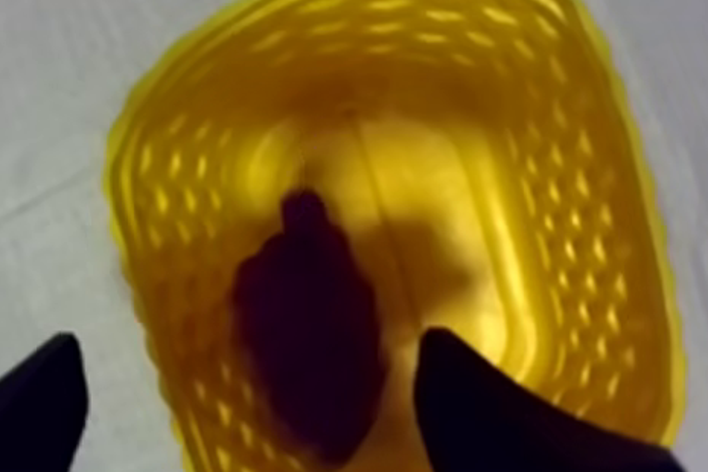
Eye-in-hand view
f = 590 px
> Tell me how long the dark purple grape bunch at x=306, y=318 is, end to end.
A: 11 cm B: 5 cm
A
